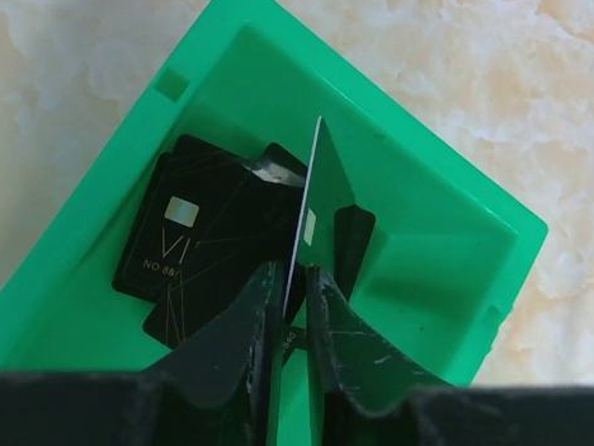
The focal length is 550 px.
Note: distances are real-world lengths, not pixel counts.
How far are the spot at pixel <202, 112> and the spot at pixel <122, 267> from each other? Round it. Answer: 0.07 metres
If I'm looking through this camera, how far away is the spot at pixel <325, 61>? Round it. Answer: Around 0.15 metres.
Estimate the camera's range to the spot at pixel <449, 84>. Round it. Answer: 0.25 metres or so.
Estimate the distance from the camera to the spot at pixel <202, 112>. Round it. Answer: 0.21 metres or so.
